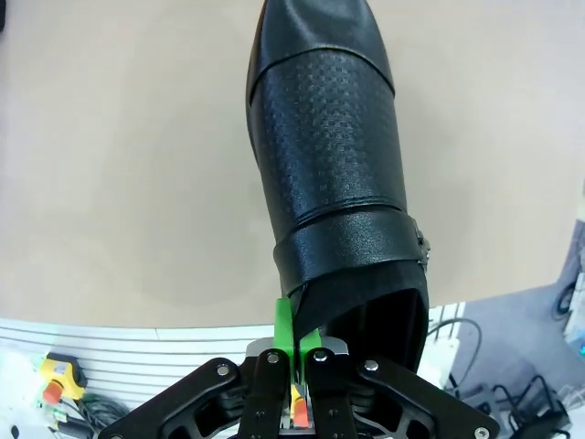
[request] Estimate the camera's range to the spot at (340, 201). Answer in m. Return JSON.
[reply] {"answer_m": 0.118}
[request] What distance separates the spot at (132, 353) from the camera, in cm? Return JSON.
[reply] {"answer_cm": 53.2}
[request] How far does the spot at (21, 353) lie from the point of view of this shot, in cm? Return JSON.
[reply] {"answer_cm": 52.4}
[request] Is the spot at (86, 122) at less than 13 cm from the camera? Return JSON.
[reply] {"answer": false}
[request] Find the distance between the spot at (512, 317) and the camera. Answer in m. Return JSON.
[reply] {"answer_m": 1.509}
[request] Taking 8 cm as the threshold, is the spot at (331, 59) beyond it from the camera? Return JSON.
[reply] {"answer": true}
